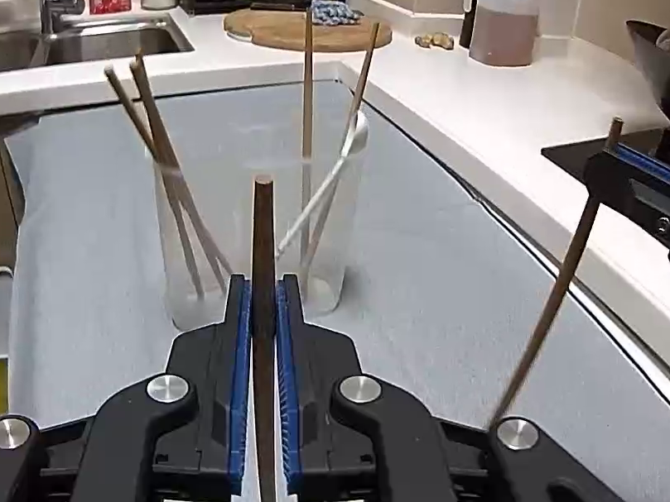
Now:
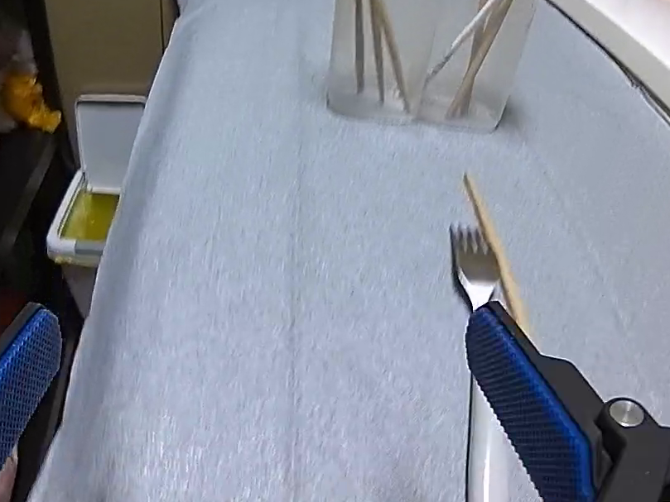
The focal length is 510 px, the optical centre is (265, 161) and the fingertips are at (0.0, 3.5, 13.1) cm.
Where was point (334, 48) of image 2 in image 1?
[165, 259]
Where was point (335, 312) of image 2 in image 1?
out of view
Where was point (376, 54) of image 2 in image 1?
[209, 261]
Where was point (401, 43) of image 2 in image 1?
[230, 258]
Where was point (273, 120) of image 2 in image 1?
[122, 335]
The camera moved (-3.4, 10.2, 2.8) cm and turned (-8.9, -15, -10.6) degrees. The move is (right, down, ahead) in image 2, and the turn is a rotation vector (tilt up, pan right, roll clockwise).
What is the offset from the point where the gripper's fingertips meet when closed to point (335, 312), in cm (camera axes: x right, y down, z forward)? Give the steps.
Same point in image 1: out of view, so can't triangulate
Depth ≈ 24.0 cm
Right of the camera ≈ 3.4 cm
Down from the camera ≈ 7.4 cm
From the fingertips = (right, down, depth) - fingertips = (3.4, 7.4, 24.0) - (0.0, 3.5, 13.1) = (3.4, 3.9, 10.9) cm
If I closed now, would that point be between the fingertips? no
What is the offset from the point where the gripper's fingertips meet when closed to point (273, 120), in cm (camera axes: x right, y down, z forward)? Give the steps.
Same point in image 1: (122, 335)
Lens distortion: too large to triangulate
Depth ≈ 37.5 cm
Right of the camera = (x - centre x) × depth / focal length = (273 - 265) × 37.5 / 510 = 0.6 cm
Down from the camera = (y - centre y) × depth / focal length = (120 - 161) × 37.5 / 510 = -3.0 cm
From the fingertips = (right, down, depth) - fingertips = (0.6, -3.0, 37.5) - (0.0, 3.5, 13.1) = (0.6, -6.5, 24.4) cm
If I closed now, would that point be between the fingertips? no
